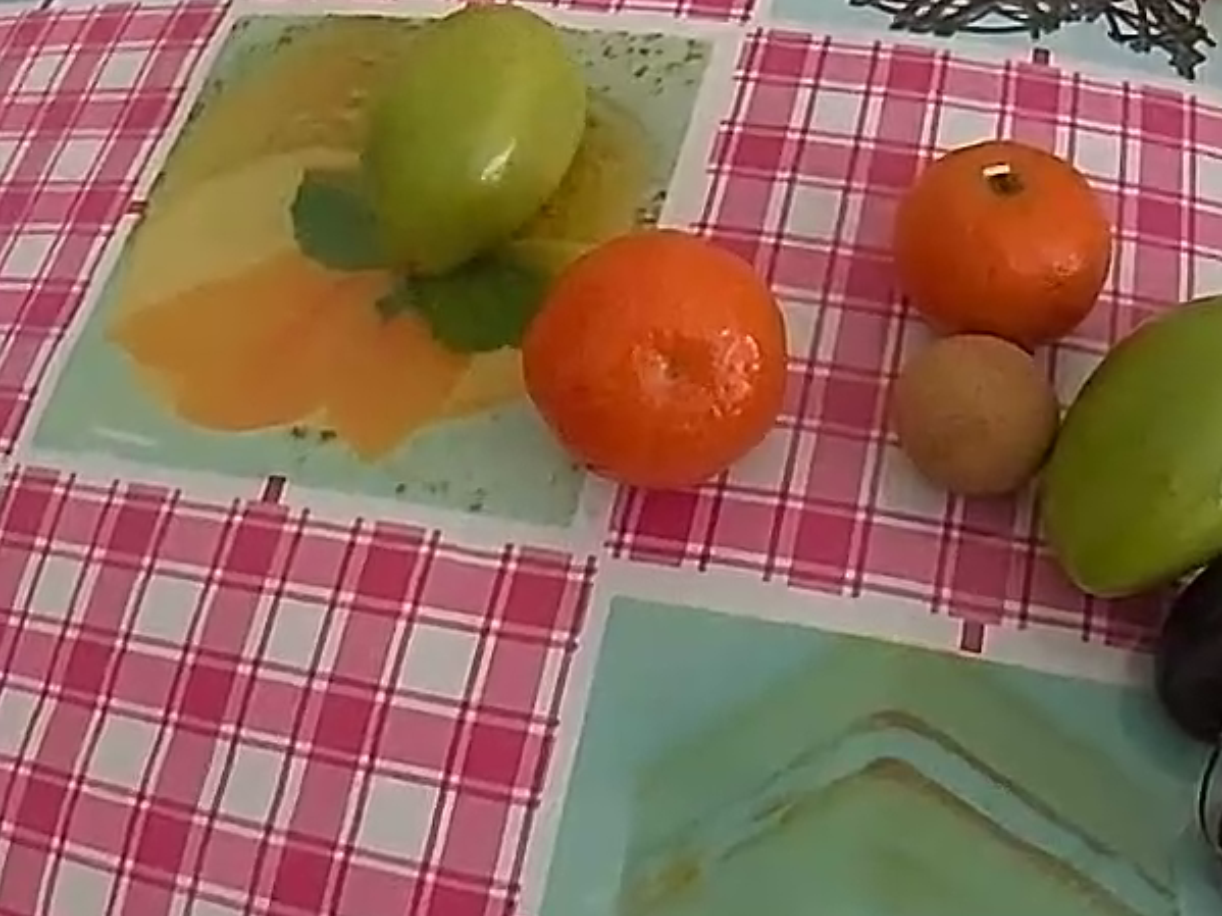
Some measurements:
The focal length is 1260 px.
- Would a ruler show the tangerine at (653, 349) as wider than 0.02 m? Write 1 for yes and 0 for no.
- 1
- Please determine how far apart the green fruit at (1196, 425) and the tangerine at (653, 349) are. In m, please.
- 0.080 m
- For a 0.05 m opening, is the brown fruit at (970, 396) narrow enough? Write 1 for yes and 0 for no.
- 1
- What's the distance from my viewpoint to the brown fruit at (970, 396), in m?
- 0.187 m
